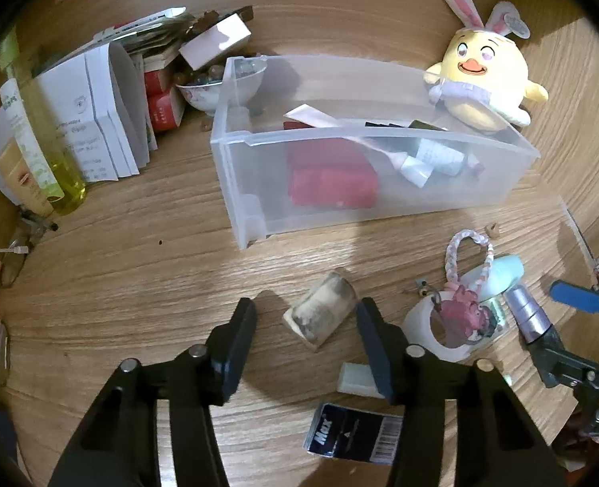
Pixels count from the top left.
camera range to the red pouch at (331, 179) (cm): 12.3
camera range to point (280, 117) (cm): 23.7
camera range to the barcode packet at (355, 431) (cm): 8.6
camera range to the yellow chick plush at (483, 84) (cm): 20.9
